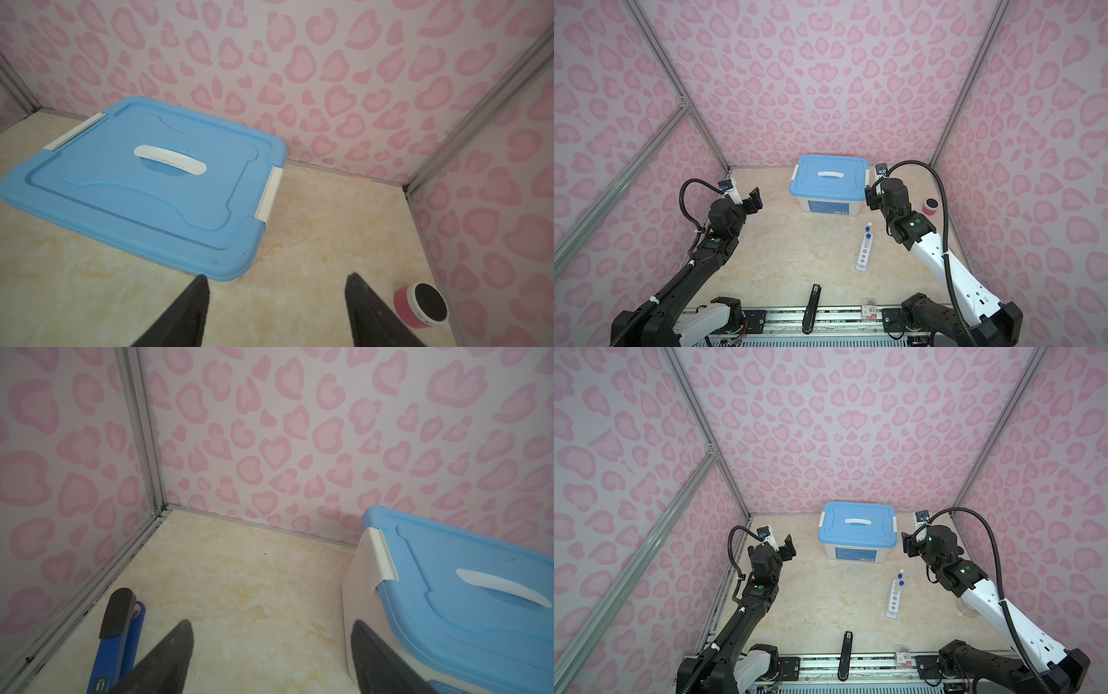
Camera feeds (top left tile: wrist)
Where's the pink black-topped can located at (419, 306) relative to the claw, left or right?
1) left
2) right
2) right
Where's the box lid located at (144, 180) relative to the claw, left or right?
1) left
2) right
1) left
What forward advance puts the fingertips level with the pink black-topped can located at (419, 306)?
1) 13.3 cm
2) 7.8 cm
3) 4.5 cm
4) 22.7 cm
1) 13.3 cm
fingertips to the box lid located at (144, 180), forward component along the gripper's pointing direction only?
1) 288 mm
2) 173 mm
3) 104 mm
2) 173 mm
